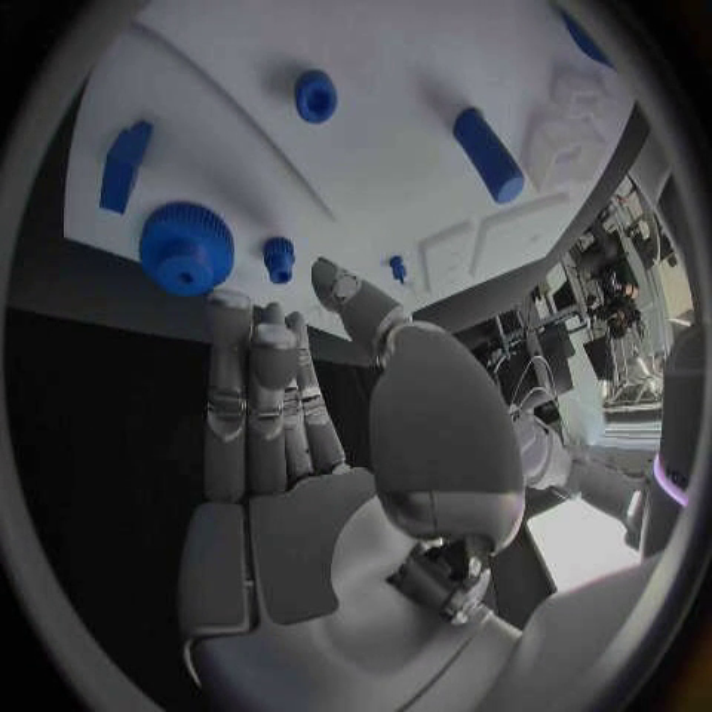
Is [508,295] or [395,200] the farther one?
[508,295]

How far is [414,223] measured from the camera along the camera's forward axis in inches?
5.33

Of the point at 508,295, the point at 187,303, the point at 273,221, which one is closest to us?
the point at 273,221

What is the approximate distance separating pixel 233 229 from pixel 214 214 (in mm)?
16

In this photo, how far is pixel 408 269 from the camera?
0.200 m

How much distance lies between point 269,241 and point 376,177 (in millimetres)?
75

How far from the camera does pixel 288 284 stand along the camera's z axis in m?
0.170

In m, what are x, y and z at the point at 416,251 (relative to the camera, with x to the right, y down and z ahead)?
(0.062, -0.077, 0.172)

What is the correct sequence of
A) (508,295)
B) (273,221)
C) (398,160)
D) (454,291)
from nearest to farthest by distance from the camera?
(398,160)
(273,221)
(454,291)
(508,295)

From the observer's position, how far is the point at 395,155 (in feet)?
0.261

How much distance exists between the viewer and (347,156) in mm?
77

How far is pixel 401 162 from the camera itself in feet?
0.275

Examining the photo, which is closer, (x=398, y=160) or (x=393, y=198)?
(x=398, y=160)

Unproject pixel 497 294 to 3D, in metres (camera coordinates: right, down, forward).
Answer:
(0.335, -0.108, 0.373)

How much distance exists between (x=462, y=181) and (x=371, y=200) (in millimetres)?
62

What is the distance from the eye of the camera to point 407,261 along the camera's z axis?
0.186 meters

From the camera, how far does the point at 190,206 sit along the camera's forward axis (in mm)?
73

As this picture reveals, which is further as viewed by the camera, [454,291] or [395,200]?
[454,291]

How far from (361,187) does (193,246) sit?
0.309ft

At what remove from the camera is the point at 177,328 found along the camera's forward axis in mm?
173

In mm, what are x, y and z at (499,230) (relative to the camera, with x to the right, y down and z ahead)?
(144, -96, 148)

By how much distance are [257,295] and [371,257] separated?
0.109 m

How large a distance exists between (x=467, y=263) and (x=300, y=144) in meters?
0.213
